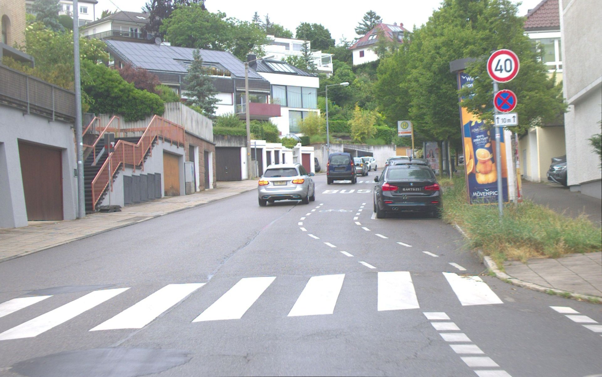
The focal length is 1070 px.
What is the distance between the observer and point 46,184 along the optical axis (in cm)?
3167

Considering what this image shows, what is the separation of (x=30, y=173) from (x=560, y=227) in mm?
15237

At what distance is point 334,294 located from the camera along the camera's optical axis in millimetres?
14173

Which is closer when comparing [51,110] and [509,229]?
[509,229]

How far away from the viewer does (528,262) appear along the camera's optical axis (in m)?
17.1

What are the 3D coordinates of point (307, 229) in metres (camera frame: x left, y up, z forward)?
(-0.20, -1.06, 25.56)

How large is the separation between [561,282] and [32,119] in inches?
752

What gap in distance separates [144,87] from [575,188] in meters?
22.3

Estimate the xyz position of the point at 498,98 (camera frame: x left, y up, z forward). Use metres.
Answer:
(-4.18, 1.80, 22.52)

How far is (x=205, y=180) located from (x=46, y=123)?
24.4 metres

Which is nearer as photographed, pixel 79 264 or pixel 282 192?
pixel 79 264

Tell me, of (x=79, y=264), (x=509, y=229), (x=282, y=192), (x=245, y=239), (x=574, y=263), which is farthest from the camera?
(x=282, y=192)

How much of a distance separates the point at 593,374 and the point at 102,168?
106ft

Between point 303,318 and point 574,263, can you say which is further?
point 574,263

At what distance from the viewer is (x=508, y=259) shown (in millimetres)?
17210

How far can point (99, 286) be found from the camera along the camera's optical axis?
1600 centimetres

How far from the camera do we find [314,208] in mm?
34678

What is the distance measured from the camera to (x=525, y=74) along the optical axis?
63.4 feet

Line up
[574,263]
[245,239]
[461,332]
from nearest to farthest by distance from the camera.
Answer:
1. [461,332]
2. [574,263]
3. [245,239]

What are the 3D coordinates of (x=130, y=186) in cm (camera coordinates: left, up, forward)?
(619, -6, 3951)

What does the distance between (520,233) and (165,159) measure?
2923 cm

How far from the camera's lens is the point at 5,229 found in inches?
1083

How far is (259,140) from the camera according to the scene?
74.2m
